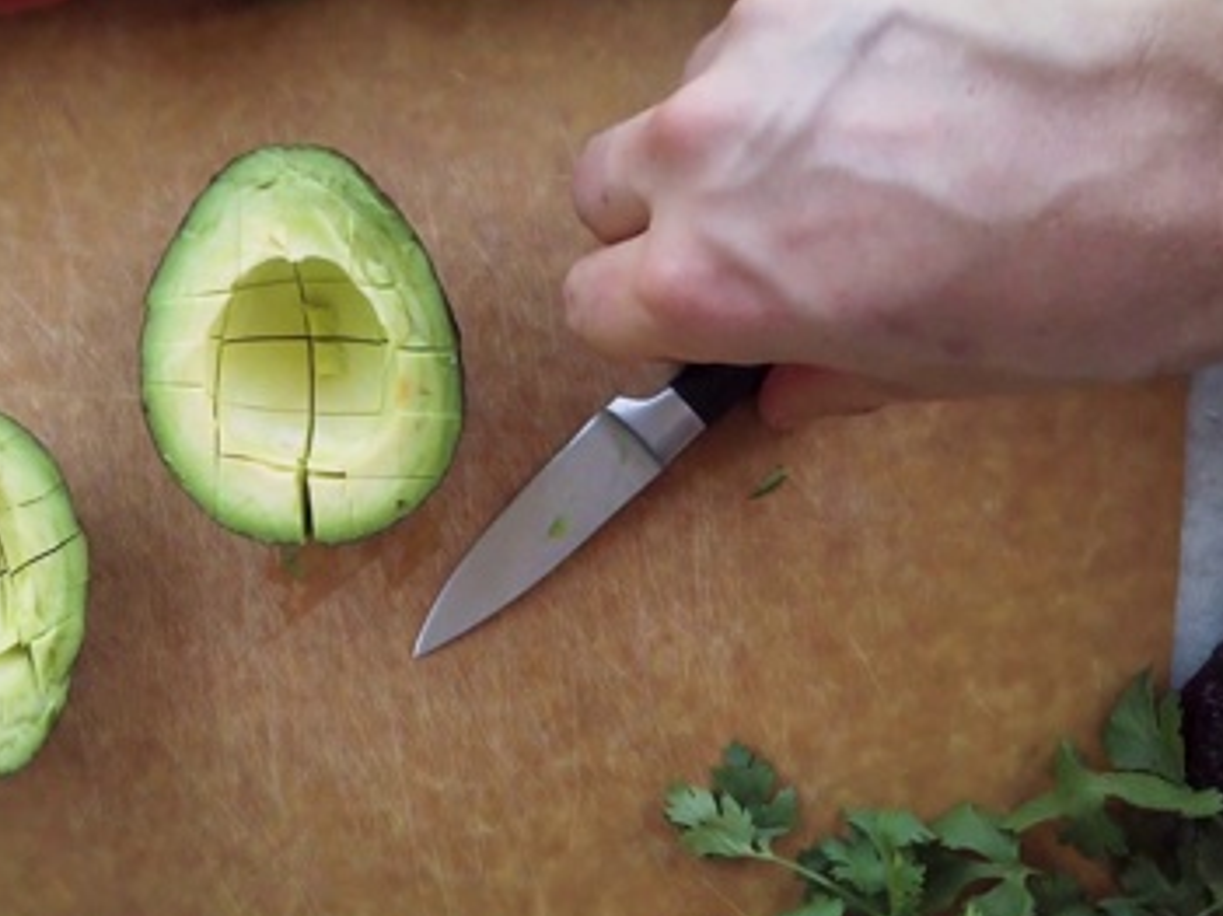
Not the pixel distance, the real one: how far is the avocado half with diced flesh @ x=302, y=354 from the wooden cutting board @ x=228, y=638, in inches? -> Close to 3.0 in.
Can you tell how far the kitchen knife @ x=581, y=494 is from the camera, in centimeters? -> It's 74.4 cm away.
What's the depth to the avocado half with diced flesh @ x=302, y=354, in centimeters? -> Around 72.5 cm.
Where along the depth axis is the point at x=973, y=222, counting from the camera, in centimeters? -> Roughly 61.7 cm from the viewpoint.
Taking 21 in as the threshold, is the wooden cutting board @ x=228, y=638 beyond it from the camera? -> Yes.
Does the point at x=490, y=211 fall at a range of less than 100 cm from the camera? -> Yes.
